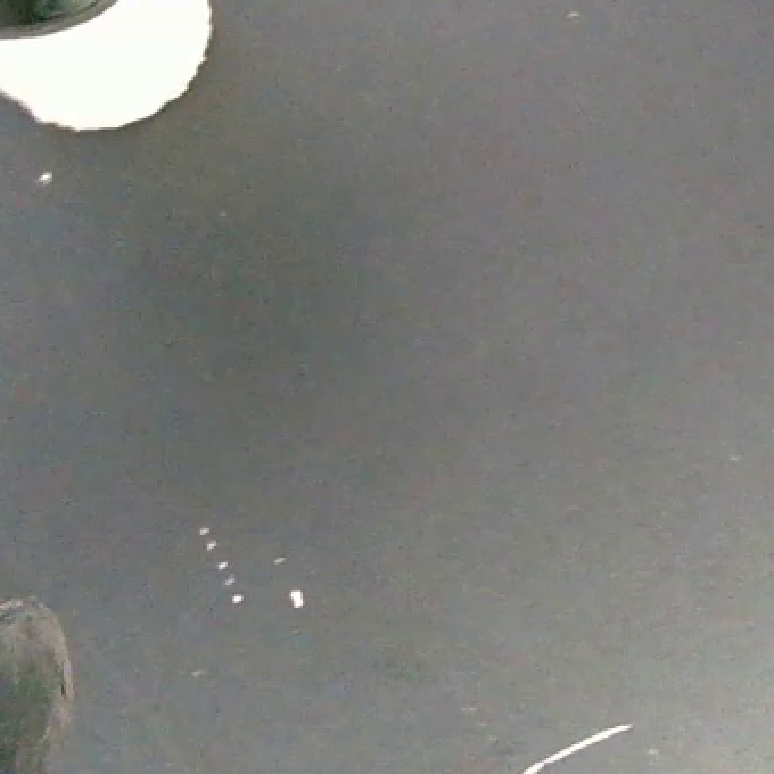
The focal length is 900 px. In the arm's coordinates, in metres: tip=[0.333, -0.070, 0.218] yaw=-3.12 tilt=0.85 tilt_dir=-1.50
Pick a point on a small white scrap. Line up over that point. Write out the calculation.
Small white scrap: at (613, 731)
Going straight down, the gripper lands at: (531, 699)
Gap right in the image ≈ 0.026 m
Gap up in the image ≈ -0.010 m
Image right, in the arm's axes = (cos(yaw), sin(yaw)) = (cos(-3.12), sin(-3.12)) = (-1.000, -0.022)
Image up, in the arm's axes = (-sin(yaw), cos(yaw)) = (0.022, -1.000)
Move = gap right * image right + gap up * image up = 0.026 * (-1.000, -0.022) + (-0.010) * (0.022, -1.000) = (-0.026, 0.009) m
Target = tip + move = (0.333, -0.070) + (-0.026, 0.009) = (0.307, -0.061) m
Distance to move = sqrt((-0.026)^2 + 0.009^2) = 0.028 m
Lined up before moving (within 0.02 m)? 0.028 >= 0.02, so no
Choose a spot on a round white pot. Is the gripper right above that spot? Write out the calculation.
Round white pot: at (99, 71)
Going straight down, the gripper lands at: (531, 699)
Gap right in the image ≈ -0.161 m
Gap up in the image ≈ 0.220 m
Image right, in the arm's axes = (cos(yaw), sin(yaw)) = (cos(-3.12), sin(-3.12)) = (-1.000, -0.022)
Image up, in the arm's axes = (-sin(yaw), cos(yaw)) = (0.022, -1.000)
Move = gap right * image right + gap up * image up = -0.161 * (-1.000, -0.022) + 0.220 * (0.022, -1.000) = (0.166, -0.216) m
Target = tip + move = (0.333, -0.070) + (0.166, -0.216) = (0.499, -0.286) m
Distance to move = sqrt(0.166^2 + (-0.216)^2) = 0.272 m
Lined up (within 0.02 m)? 0.272 >= 0.02, so no
